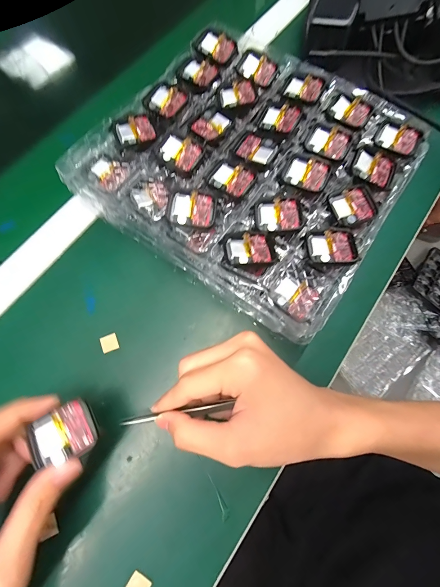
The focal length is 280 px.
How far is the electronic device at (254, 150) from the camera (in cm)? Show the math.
Edges: (239, 143), (275, 156)
True size ≈ 3.8 cm
Size in pixels = √((275 − 239)² + (156 − 143)²) = 38 px
Depth = focal length × true size ÷ size in pixels = 280 × 3.8 ÷ 38 = 28.0 cm
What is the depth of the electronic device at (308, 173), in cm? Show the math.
Edges: (287, 166), (326, 181)
True size ≈ 4.0 cm
Size in pixels = √((326 − 287)² + (181 − 166)²) = 42 px
Depth = focal length × true size ÷ size in pixels = 280 × 4.0 ÷ 42 = 26.7 cm
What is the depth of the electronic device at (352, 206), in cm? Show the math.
Edges: (334, 216), (371, 198)
True size ≈ 3.9 cm
Size in pixels = √((371 − 334)² + (216 − 198)²) = 41 px
Depth = focal length × true size ÷ size in pixels = 280 × 3.9 ÷ 41 = 26.6 cm
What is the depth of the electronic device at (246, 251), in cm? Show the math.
Edges: (225, 248), (270, 248)
True size ≈ 3.8 cm
Size in pixels = 270 − 225 = 45 px
Depth = focal length × true size ÷ size in pixels = 280 × 3.8 ÷ 45 = 23.6 cm
